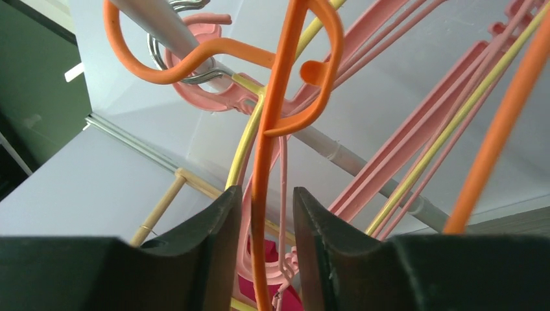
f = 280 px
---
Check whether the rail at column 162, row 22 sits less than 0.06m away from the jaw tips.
Nope

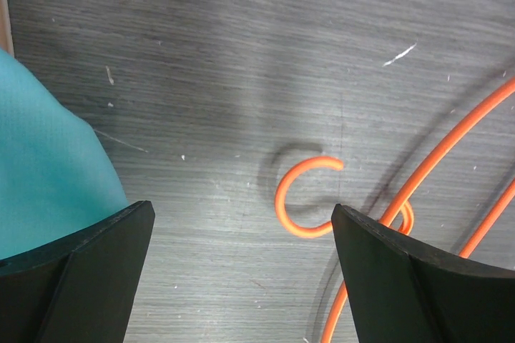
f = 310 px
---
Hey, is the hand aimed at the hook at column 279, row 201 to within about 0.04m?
Nope

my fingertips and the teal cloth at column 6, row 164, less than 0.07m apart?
Nope

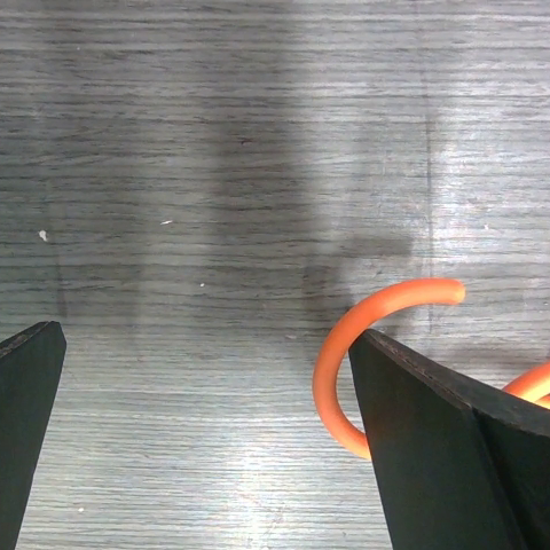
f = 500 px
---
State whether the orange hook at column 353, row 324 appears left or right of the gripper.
right

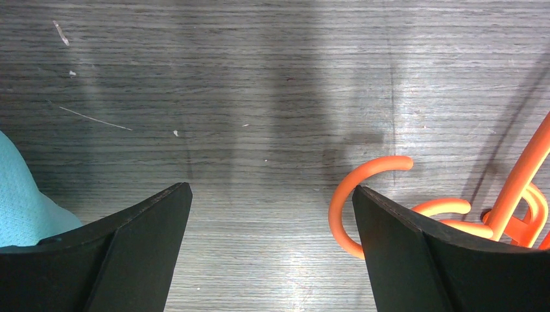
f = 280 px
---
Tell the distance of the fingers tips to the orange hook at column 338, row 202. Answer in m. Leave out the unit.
0.036

